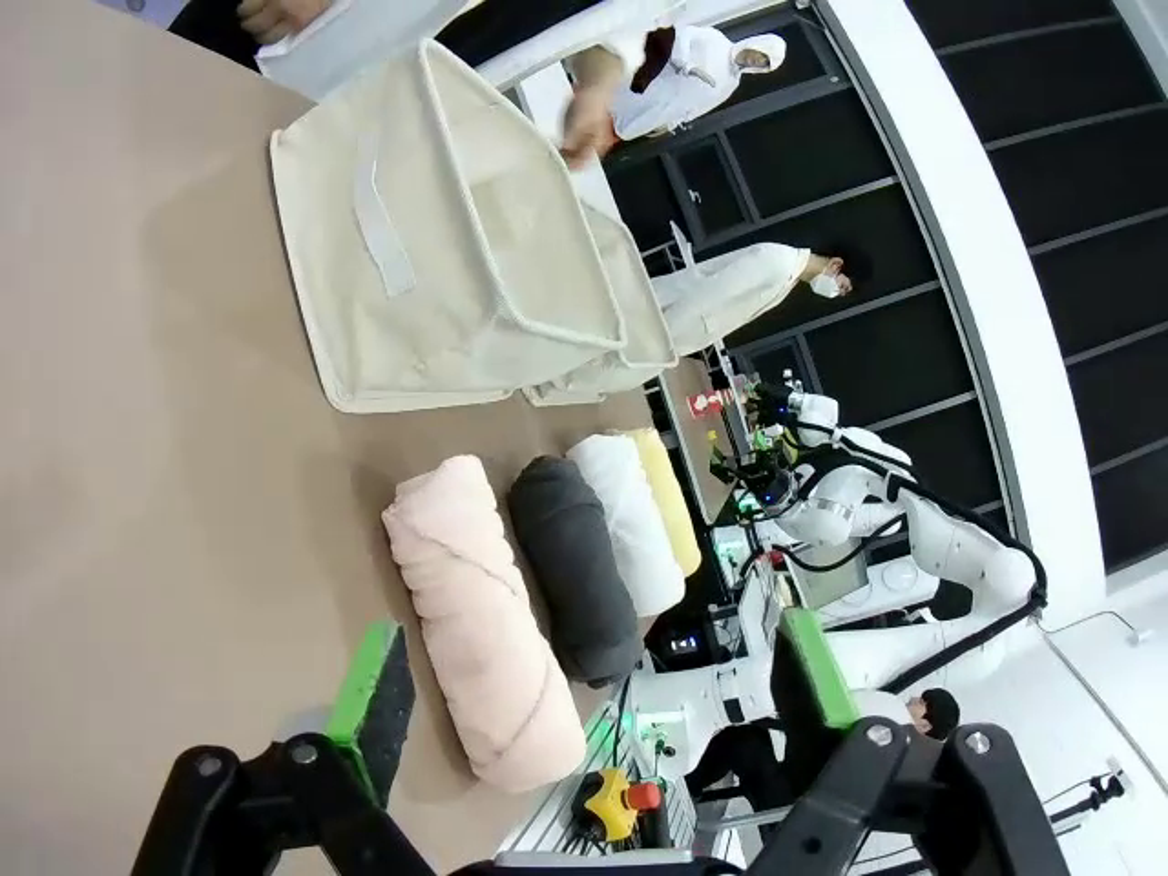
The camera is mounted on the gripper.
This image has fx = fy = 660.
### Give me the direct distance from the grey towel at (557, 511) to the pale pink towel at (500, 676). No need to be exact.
About 0.19 m.

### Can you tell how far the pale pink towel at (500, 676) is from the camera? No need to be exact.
Approximately 0.38 m.

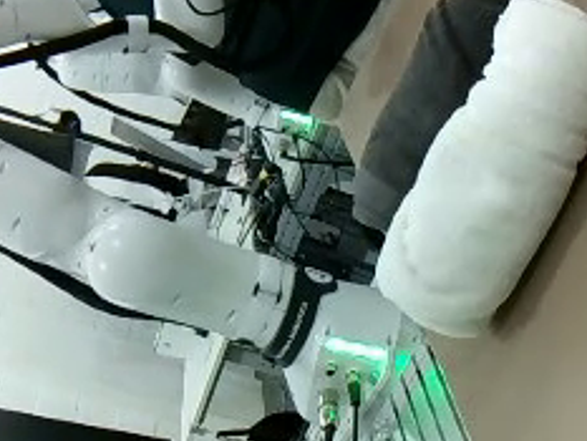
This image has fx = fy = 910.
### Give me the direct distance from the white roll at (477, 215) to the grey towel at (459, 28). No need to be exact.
About 0.21 m.

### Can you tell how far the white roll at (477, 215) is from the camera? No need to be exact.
Approximately 0.52 m.

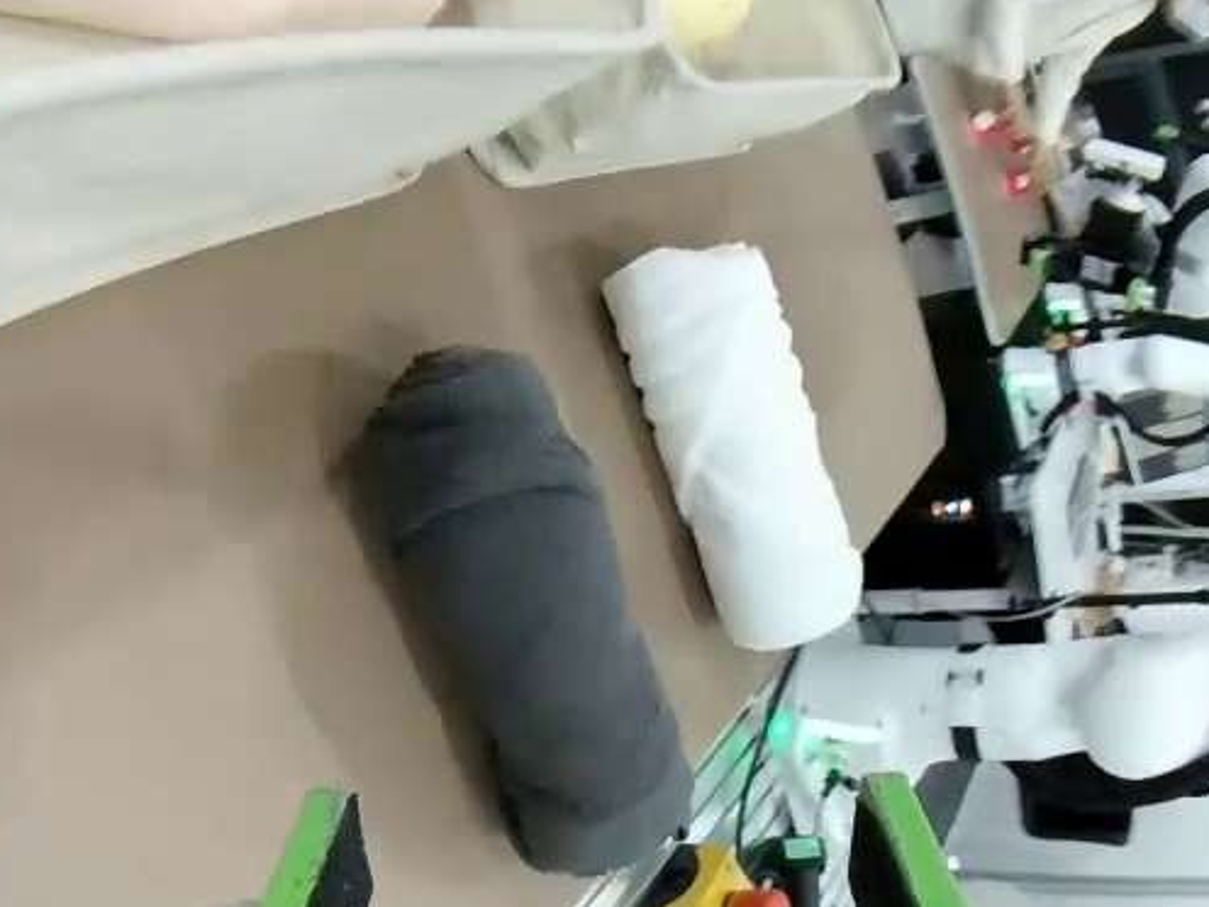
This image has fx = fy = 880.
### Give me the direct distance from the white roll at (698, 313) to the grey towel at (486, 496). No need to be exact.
About 0.18 m.

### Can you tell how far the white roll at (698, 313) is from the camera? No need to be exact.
Approximately 0.40 m.

